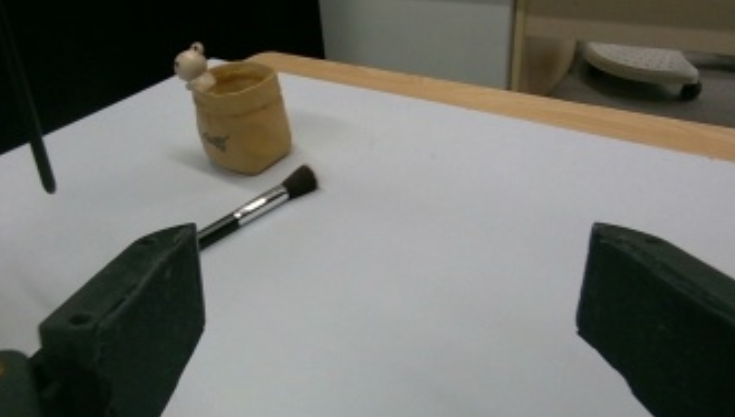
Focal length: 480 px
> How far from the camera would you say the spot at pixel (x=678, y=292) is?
7.5 centimeters
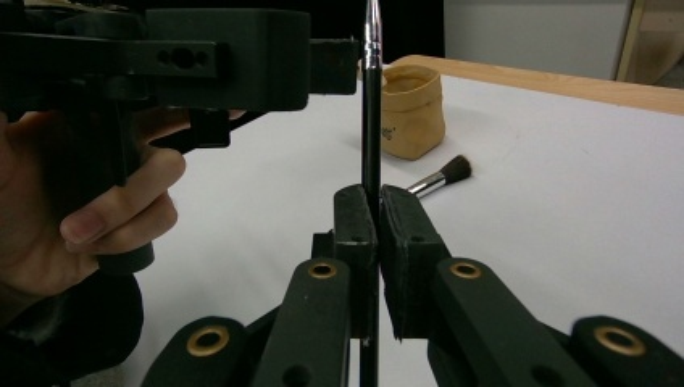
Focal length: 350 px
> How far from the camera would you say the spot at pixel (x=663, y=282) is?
20.8 centimeters
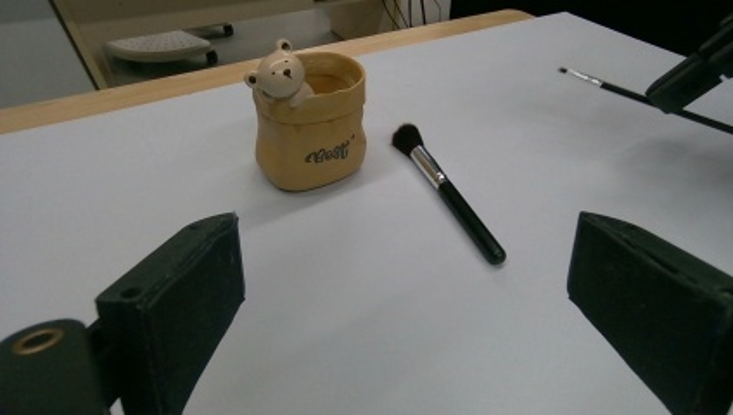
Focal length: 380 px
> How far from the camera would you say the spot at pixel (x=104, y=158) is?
30.7 centimeters
